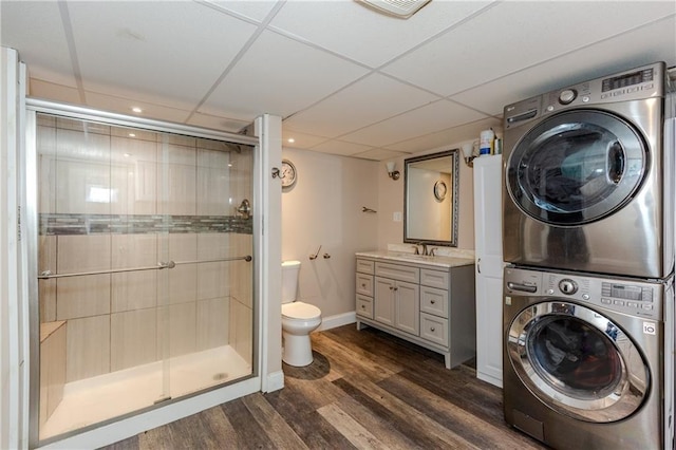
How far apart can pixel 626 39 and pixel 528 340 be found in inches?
60.4

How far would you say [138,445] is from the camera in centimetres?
182

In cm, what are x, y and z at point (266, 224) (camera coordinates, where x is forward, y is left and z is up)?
(238, 53, 0)

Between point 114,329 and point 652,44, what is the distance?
3613 mm

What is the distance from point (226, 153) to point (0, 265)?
1.43 metres

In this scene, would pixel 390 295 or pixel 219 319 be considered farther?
pixel 390 295

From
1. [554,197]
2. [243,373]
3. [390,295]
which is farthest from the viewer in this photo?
[390,295]

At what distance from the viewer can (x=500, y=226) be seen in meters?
2.37

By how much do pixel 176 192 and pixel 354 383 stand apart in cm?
198

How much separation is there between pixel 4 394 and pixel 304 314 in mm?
1810

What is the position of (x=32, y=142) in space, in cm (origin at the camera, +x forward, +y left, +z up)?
(164, 156, 42)

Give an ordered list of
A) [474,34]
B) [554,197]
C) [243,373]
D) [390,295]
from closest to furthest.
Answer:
[474,34] < [554,197] < [243,373] < [390,295]

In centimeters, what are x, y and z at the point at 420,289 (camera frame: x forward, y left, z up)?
(295, -76, -60)

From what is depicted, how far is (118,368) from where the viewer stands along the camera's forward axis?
2412 mm

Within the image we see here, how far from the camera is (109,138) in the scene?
81.6 inches

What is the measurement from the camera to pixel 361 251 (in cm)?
399

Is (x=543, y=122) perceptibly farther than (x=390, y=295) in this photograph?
No

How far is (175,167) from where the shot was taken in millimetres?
2375

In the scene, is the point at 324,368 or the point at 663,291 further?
the point at 324,368

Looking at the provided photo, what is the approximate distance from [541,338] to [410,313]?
4.30 ft

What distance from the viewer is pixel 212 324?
2.74m

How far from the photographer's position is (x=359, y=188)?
398cm

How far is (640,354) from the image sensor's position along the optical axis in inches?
57.7
